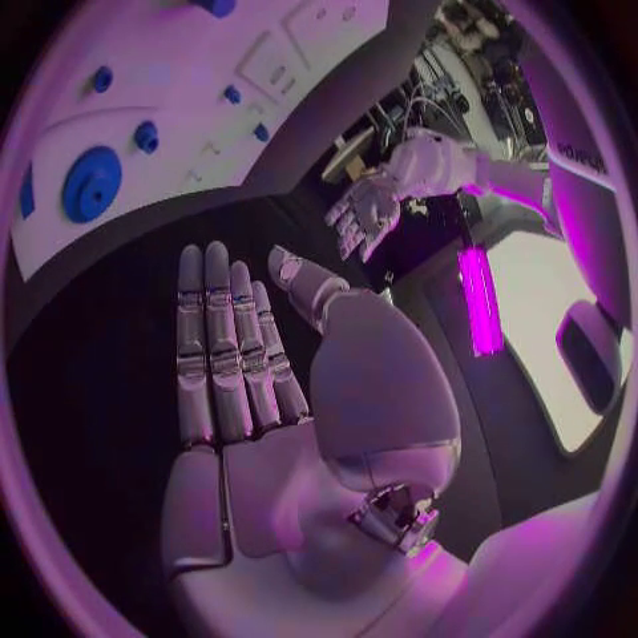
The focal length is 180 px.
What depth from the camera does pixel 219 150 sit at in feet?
0.664

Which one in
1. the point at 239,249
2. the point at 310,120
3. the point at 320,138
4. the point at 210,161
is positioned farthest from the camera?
the point at 239,249

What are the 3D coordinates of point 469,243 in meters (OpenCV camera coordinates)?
(0.676, -0.259, 0.581)

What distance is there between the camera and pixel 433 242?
94.31 inches

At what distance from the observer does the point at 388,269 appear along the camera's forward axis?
2.822 meters

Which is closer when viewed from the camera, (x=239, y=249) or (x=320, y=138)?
(x=320, y=138)

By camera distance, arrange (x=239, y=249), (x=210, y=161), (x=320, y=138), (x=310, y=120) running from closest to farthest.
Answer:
(x=210, y=161)
(x=310, y=120)
(x=320, y=138)
(x=239, y=249)

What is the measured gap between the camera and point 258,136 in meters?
0.229

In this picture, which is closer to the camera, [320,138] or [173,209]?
[173,209]

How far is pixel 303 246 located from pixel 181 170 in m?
1.045

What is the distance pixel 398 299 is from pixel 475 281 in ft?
6.448

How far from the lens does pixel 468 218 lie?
58.3cm

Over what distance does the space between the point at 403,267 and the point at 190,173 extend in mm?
3083

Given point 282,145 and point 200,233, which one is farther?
point 200,233

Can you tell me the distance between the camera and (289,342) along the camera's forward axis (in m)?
0.750

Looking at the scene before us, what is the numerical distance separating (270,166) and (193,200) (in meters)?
0.222

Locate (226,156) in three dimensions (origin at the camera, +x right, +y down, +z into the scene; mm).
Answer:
(-140, -208, 223)

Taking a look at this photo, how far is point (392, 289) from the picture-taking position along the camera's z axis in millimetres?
2713

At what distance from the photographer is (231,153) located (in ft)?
0.749

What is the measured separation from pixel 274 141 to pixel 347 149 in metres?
1.329

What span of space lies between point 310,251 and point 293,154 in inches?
31.75

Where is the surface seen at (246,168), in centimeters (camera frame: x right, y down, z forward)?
(-13.5, -24.1, 29.8)

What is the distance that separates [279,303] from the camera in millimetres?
772
